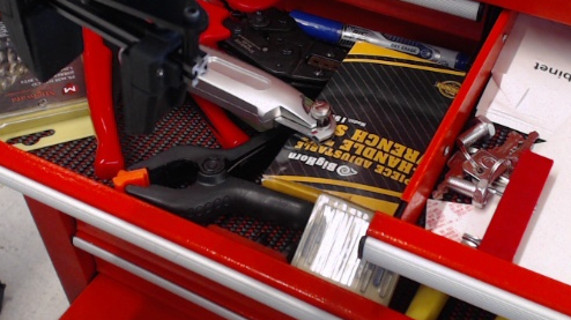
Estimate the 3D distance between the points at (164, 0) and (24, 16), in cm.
6.7
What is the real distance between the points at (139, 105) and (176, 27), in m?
0.043
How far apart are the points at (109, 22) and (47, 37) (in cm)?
4.6
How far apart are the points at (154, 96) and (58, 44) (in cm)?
6.7
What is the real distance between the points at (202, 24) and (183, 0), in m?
0.014
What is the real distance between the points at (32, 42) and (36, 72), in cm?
1.6
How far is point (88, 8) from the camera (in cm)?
25.9
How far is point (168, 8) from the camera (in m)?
0.237
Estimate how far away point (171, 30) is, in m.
0.247
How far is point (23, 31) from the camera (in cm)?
27.3
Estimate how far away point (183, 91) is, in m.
0.285
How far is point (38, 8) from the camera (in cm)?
27.4
